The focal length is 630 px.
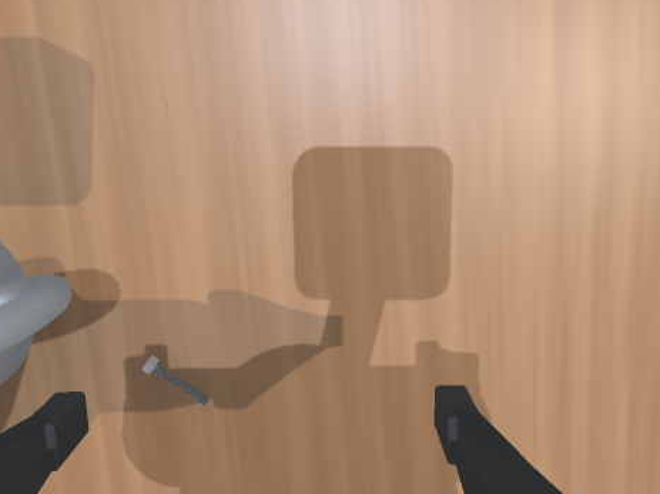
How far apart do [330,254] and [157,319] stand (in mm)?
65

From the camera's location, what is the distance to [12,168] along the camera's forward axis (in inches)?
8.31

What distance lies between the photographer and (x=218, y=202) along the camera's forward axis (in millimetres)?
211

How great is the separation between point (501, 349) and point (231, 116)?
12.1 cm

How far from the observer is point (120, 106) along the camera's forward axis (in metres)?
0.205

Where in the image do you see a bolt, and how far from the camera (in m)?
(174, 380), 0.221 m

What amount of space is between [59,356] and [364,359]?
110 millimetres

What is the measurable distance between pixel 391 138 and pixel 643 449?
0.144 metres

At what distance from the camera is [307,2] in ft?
0.644

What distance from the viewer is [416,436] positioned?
0.228 metres

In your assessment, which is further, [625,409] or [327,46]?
[625,409]

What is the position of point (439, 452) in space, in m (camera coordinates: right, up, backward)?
(0.040, -0.075, -0.229)

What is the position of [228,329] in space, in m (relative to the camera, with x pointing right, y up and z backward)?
(-0.036, -0.029, -0.221)

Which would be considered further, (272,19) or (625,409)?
(625,409)

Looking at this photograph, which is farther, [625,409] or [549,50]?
[625,409]

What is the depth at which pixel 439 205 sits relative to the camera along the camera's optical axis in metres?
0.209

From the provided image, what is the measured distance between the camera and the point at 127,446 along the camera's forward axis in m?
0.233

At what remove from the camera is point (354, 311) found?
0.715 feet
